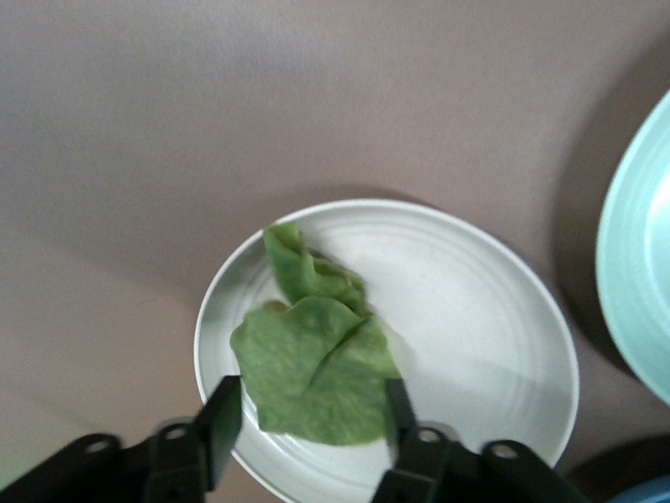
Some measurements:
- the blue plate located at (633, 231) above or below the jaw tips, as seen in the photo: above
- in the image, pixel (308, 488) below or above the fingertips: below
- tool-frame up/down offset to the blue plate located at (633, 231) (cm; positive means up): 7
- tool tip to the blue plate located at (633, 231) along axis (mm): 10
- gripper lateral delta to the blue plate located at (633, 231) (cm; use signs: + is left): -13
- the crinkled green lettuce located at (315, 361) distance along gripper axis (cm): 5
